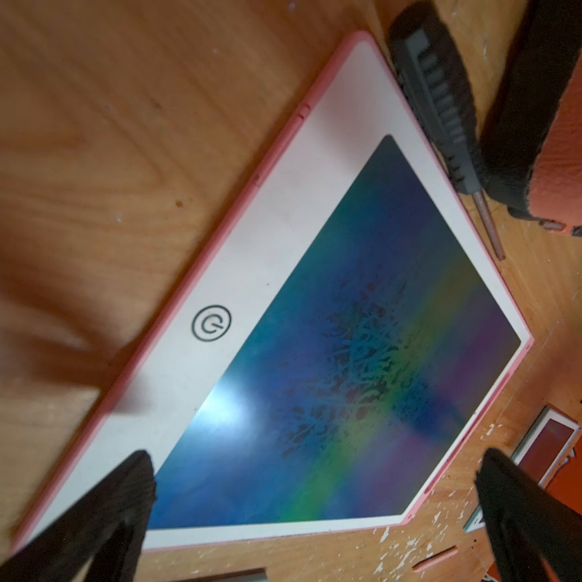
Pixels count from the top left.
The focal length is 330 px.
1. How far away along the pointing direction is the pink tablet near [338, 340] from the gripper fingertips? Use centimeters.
5.7cm
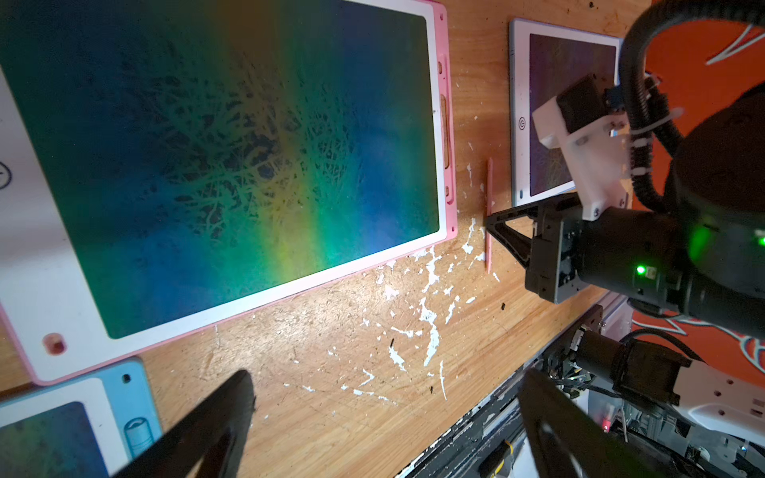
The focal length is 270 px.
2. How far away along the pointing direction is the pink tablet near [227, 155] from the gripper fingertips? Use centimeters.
9.6cm
